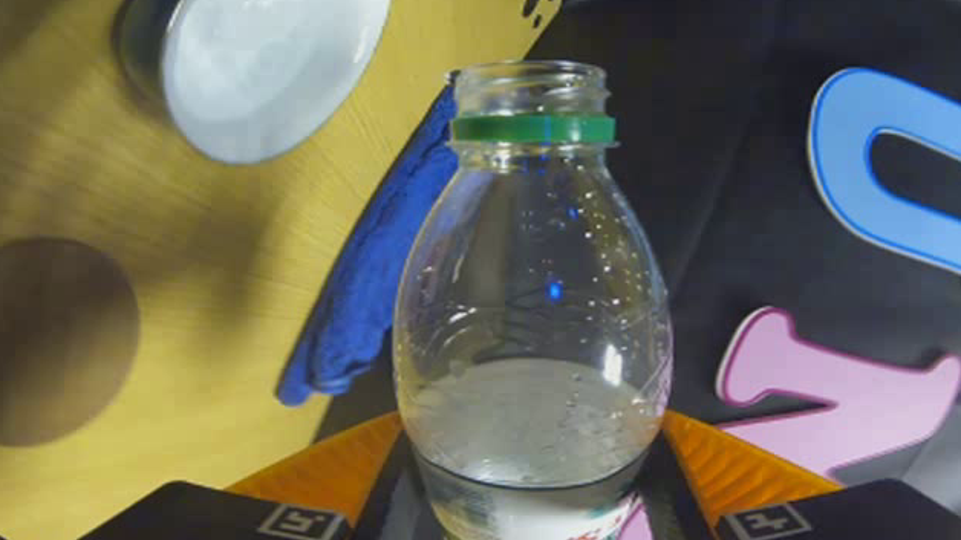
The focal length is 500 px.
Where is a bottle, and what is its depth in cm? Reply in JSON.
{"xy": [533, 323], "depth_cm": 9.6}
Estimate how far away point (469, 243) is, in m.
0.099
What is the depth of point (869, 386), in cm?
44.5
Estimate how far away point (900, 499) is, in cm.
6.8
